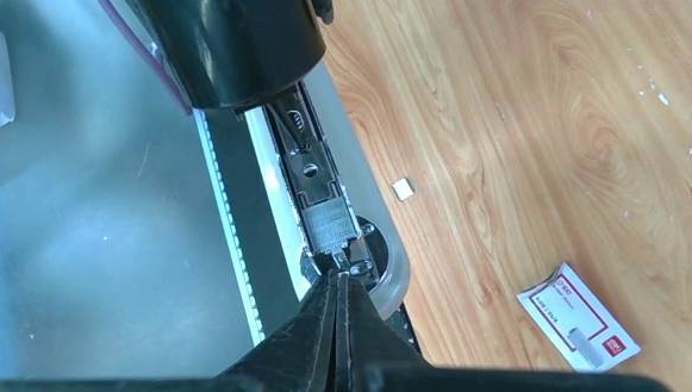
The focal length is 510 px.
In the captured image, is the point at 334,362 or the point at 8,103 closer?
the point at 334,362

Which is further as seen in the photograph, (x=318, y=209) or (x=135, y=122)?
(x=135, y=122)

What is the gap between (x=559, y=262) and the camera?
13.43 inches

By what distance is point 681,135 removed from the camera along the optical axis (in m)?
0.328

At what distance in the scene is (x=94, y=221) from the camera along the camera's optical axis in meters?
0.523

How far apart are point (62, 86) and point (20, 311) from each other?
0.844ft

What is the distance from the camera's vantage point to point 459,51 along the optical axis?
1.315 feet

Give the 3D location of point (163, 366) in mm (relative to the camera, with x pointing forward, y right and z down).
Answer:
(451, -165, 154)

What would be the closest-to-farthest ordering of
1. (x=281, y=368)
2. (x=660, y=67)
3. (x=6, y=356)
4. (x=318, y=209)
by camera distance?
(x=281, y=368)
(x=318, y=209)
(x=660, y=67)
(x=6, y=356)

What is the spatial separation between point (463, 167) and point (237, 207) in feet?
0.644

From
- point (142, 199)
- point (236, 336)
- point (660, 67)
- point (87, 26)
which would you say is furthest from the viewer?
point (87, 26)

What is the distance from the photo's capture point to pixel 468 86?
1.284 ft

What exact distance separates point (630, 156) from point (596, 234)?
0.055 meters

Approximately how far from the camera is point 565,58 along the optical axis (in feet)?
1.204

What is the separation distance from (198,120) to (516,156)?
0.292 metres

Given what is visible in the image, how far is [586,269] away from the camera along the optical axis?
0.334 m

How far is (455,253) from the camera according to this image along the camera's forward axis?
37.0 cm

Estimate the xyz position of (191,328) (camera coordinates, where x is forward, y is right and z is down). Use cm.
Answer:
(44.7, -13.8, 11.8)

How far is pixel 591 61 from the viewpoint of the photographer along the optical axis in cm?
36.0

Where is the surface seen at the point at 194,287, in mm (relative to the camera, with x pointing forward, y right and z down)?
(454, -136, 83)

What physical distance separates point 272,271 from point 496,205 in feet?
0.608

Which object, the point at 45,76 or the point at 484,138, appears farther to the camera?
the point at 45,76

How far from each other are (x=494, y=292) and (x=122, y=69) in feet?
1.457
